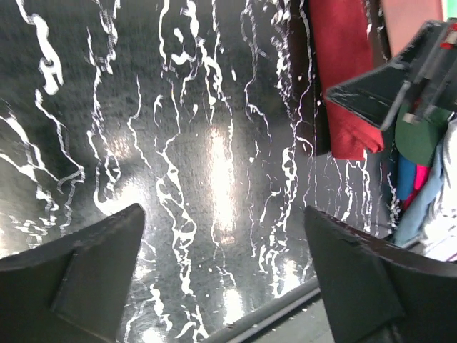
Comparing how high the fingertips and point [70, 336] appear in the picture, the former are higher.
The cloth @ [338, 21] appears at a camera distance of 12.8 in.
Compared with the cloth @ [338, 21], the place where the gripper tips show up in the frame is lower.
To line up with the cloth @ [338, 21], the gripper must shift right.
